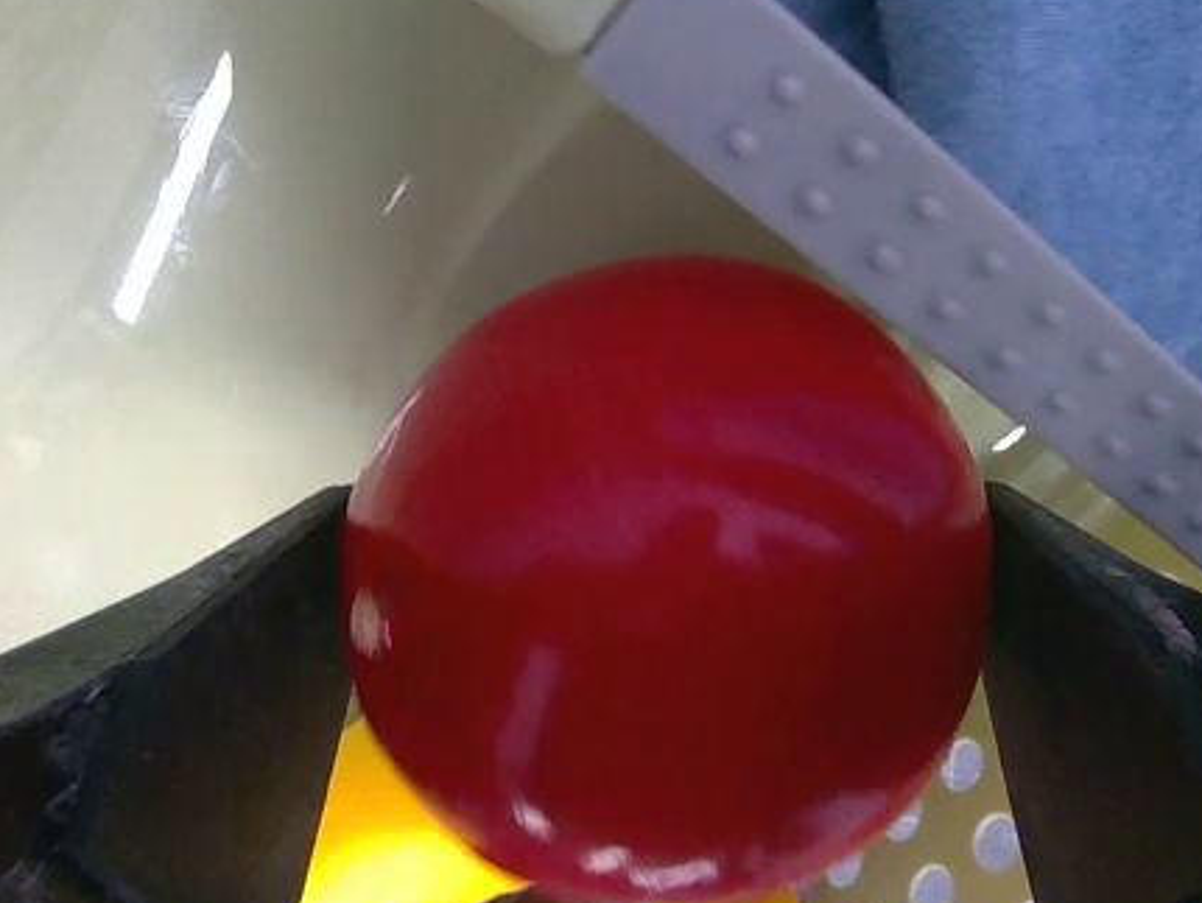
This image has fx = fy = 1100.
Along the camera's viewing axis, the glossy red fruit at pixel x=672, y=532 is 10.2 centimetres out.
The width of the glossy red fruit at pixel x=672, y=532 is 6.8 centimetres.
